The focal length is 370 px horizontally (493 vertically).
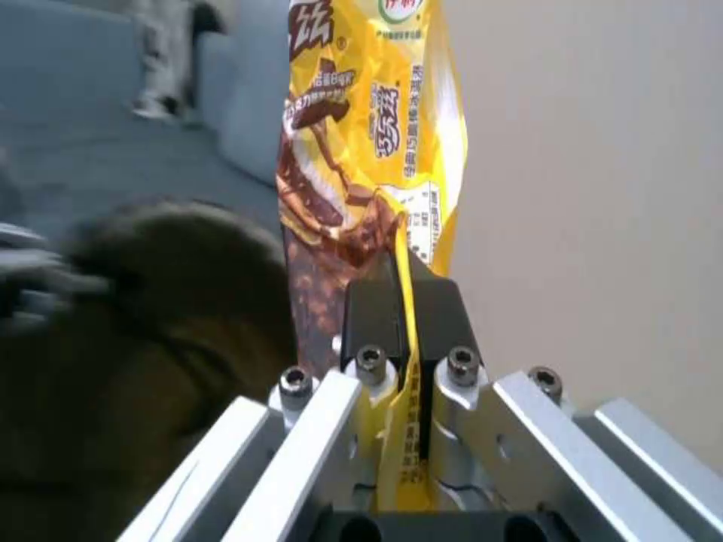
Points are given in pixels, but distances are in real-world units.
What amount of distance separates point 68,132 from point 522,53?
129.1 cm

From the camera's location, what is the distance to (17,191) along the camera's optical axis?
0.743 m

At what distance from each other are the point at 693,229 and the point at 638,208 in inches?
2.90

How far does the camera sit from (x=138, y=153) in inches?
43.15

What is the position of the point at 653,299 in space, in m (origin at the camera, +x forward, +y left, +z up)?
(0.607, -0.486, -0.032)

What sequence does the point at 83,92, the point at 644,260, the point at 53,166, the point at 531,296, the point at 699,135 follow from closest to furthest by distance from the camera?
the point at 699,135 < the point at 644,260 < the point at 531,296 < the point at 53,166 < the point at 83,92

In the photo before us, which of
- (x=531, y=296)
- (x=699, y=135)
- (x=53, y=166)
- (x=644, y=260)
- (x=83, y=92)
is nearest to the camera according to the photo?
(x=699, y=135)

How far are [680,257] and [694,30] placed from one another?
246 millimetres

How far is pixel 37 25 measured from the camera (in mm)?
1430

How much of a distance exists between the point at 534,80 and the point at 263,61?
70.3cm

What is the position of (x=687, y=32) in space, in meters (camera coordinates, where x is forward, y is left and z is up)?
(0.514, -0.459, 0.255)

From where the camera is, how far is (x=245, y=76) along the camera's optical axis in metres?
1.081

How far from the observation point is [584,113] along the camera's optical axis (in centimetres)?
62.7

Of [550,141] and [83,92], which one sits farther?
[83,92]

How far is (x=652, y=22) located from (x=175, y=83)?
1540mm

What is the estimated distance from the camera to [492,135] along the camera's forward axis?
0.756 m

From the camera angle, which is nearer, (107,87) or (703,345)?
(703,345)

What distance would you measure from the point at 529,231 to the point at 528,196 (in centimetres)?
5.4

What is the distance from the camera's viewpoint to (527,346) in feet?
2.597

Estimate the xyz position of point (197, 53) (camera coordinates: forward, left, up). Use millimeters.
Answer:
(1444, 644, 650)

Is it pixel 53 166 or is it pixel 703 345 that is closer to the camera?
pixel 703 345

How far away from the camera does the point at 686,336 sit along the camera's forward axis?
58.5cm

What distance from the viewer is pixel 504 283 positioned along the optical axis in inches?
31.54
